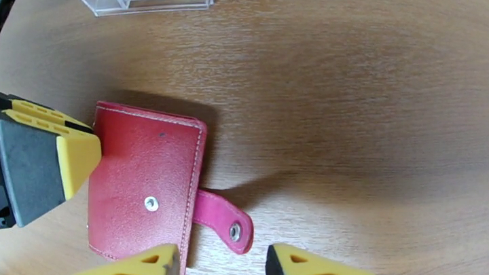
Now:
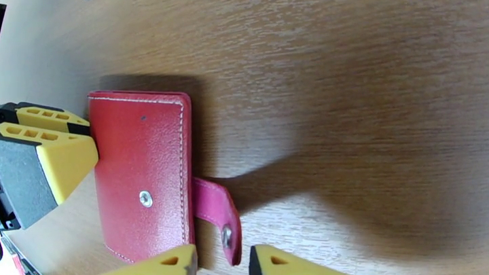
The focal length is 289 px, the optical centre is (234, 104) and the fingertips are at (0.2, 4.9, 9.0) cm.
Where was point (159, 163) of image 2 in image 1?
[171, 174]
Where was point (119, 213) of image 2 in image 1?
[116, 216]
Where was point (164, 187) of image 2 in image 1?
[172, 194]
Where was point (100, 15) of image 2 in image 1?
[109, 35]
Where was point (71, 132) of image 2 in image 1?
[80, 130]
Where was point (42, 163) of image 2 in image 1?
[59, 154]
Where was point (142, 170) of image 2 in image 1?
[151, 178]
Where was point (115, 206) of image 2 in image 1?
[113, 209]
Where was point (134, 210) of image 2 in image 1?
[135, 214]
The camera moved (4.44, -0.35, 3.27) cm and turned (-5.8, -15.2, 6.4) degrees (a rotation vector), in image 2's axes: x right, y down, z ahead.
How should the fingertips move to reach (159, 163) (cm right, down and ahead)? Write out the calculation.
In image 1: (171, 174)
Lens distortion: small
Without the rotation = (171, 174) rotated by (5.8, 15.2, -6.4) degrees = (255, 145)
Parallax in x = 255 - 159 = 96 px
Pixels from centre = 255 - 234 = 21 px
Depth = (focal length * move right - pixels from centre * move ahead) / parallax = (289 * 4.44 - 21 * 3.27) / 96 = (1283.16 - 68.67) / 96 = 1214.49 / 96 = 12.7 cm
Right of the camera ≈ -3.4 cm
Down from the camera ≈ 2.7 cm
Offset = (right, down, depth) - fingertips = (-3.4, 2.7, 12.7) - (0.2, 4.9, 9.0) = (-3.6, -2.2, 3.7) cm
Between the fingers? no
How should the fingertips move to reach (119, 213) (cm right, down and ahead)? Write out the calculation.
In image 1: (116, 216)
Lens distortion: small
Without the rotation = (116, 216) rotated by (5.8, 15.2, -6.4) degrees = (211, 185)
Parallax in x = 211 - 119 = 92 px
Pixels from centre = 211 - 234 = -23 px
Depth = (focal length * move right - pixels from centre * move ahead) / parallax = (289 * 4.44 - (-23) * 3.27) / 92 = (1283.16 - (-75.21)) / 92 = 1358.37 / 92 = 14.8 cm
Right of the camera ≈ -6.6 cm
Down from the camera ≈ 6.3 cm
Offset = (right, down, depth) - fingertips = (-6.6, 6.3, 14.8) - (0.2, 4.9, 9.0) = (-6.8, 1.4, 5.8) cm
Between the fingers? no
